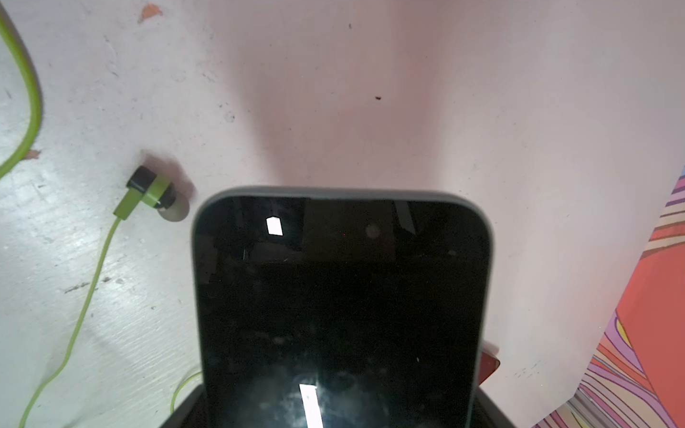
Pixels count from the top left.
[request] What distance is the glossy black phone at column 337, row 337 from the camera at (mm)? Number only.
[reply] 81
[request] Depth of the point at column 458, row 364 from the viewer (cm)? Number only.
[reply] 8.1
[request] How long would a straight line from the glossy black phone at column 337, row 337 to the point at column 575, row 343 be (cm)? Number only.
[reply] 56.4
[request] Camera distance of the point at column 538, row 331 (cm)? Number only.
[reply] 40.2
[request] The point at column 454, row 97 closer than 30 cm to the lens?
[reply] Yes
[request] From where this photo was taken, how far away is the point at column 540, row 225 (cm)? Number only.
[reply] 27.7
